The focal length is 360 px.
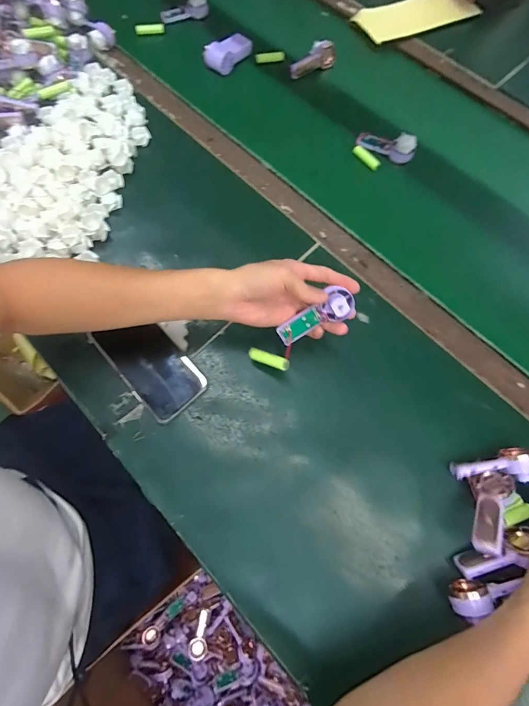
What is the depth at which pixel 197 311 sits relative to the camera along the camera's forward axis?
0.386 meters

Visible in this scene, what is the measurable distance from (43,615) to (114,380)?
0.236 m

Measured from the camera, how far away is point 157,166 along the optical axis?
0.557m

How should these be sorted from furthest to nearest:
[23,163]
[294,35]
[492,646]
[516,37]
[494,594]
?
[516,37] → [294,35] → [23,163] → [494,594] → [492,646]

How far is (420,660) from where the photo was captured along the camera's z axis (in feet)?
1.218

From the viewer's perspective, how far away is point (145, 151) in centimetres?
55.4

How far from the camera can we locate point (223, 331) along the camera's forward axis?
48.8 cm

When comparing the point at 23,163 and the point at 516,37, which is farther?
the point at 516,37

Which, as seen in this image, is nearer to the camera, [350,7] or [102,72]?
[102,72]

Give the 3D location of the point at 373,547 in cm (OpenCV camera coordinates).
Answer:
(12.1, 21.8, 43.7)

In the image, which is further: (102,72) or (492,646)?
(102,72)

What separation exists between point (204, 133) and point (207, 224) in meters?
0.175

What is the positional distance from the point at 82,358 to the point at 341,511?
0.374 m

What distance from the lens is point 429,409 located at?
0.451 m

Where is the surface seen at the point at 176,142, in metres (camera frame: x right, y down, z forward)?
(-0.151, -0.356, 0.567)

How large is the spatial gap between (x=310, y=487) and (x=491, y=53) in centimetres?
107.1

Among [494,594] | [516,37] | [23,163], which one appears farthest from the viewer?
[516,37]

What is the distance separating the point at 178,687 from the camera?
86.7 centimetres

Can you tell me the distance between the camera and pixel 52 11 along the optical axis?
0.545 metres

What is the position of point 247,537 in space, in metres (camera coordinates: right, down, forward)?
(-0.022, 0.206, 0.427)

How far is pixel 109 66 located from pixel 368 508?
80.2 centimetres

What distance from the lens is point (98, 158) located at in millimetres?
509

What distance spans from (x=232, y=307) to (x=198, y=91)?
1.803ft
